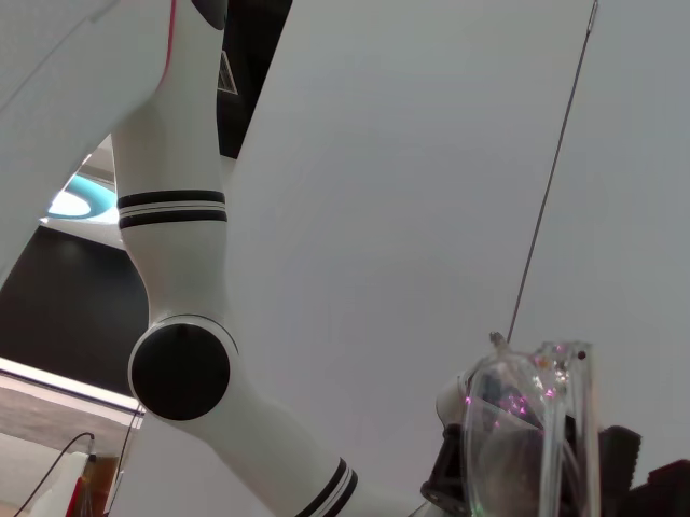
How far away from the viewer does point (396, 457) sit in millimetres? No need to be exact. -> I'd say 715 millimetres.
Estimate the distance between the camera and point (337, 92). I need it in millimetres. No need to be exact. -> 795 millimetres or so.
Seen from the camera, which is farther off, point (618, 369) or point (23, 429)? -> My answer is point (23, 429).
